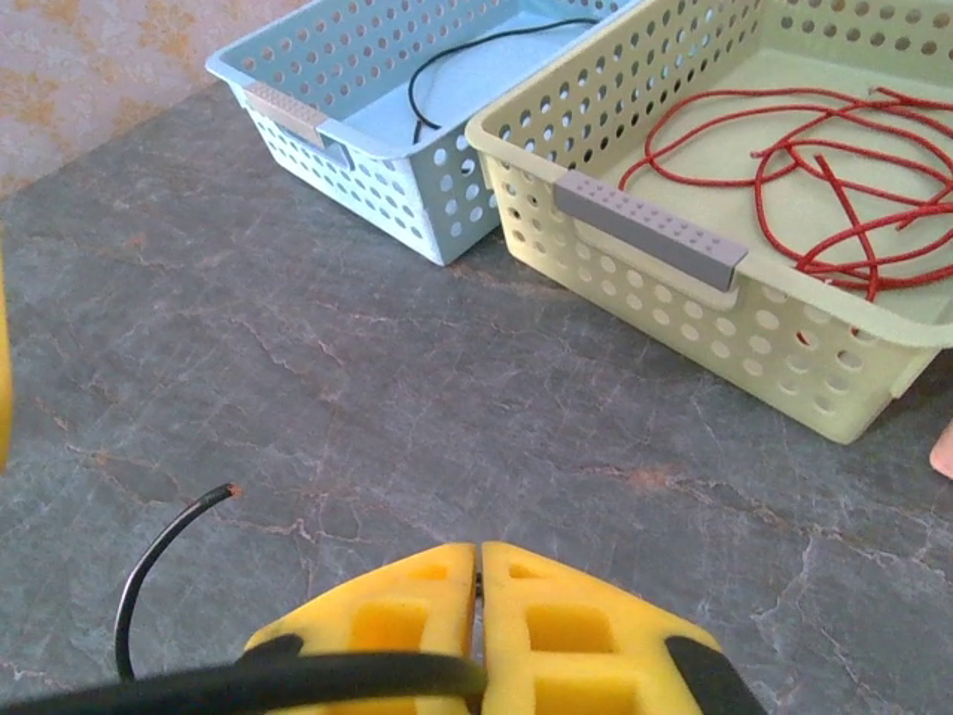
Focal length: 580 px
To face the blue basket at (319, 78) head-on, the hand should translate 12.0 cm to the left and 6.8 cm up.
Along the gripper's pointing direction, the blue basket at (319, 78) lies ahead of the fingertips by 40.1 cm.
